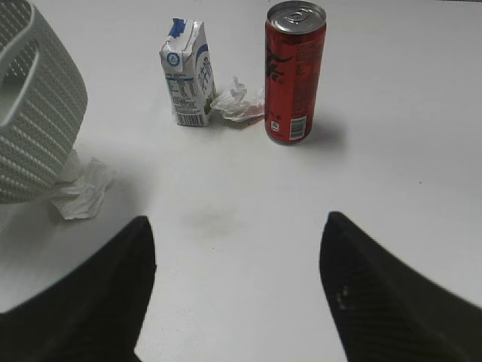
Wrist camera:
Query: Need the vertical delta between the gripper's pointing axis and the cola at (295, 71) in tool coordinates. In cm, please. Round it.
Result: up by 1
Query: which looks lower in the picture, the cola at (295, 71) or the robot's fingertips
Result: the robot's fingertips
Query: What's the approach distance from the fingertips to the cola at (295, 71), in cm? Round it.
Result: 25
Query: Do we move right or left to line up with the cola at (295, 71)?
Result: right
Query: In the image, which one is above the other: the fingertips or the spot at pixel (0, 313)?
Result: the fingertips
